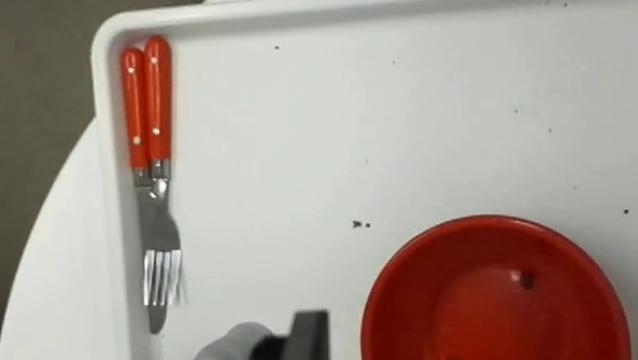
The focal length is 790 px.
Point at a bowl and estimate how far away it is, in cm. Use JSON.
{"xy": [495, 346], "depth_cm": 54.5}
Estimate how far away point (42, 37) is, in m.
1.577
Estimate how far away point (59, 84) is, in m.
1.581
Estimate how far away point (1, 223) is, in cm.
167.1
